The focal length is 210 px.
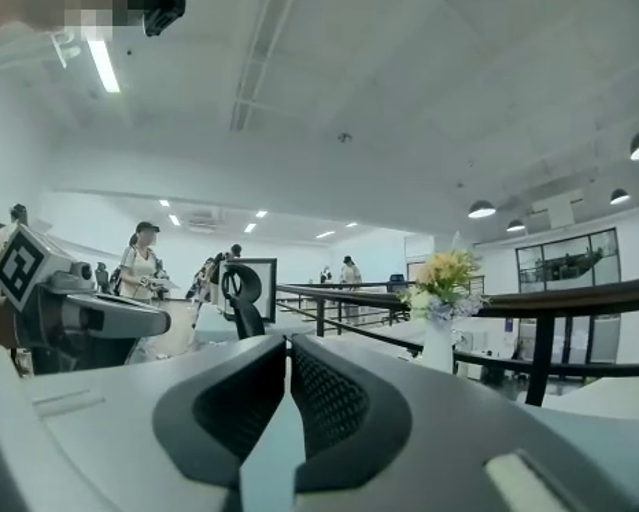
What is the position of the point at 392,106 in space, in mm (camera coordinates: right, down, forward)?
(1167, -2187, 2601)

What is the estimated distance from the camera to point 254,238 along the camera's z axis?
481.0cm

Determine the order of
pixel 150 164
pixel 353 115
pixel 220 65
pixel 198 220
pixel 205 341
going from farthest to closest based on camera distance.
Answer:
pixel 198 220, pixel 353 115, pixel 150 164, pixel 220 65, pixel 205 341

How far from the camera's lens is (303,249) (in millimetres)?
5239

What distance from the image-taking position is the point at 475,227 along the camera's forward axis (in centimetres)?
514.9

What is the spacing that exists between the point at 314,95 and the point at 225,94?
1.231 m

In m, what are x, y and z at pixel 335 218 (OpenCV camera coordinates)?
(0.277, -0.631, 3.517)

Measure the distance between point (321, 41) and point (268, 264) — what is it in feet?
8.095

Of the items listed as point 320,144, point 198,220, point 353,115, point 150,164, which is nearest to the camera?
point 150,164

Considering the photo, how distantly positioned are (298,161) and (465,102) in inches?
112.45

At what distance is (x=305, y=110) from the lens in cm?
266.3

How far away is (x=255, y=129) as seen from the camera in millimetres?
2900

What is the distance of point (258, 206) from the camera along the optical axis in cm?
291.8

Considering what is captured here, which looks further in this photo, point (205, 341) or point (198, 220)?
point (198, 220)

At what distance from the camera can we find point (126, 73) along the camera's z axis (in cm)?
128.8

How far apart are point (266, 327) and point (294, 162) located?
2686mm

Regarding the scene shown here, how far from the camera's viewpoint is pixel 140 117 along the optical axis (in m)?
2.042

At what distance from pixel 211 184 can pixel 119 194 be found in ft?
4.605

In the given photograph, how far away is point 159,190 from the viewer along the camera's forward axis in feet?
7.495

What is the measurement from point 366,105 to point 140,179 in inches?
137.18

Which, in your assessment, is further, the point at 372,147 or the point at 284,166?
the point at 372,147

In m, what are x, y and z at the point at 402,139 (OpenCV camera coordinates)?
(1.546, -2.044, 3.311)

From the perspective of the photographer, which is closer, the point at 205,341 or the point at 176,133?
the point at 205,341
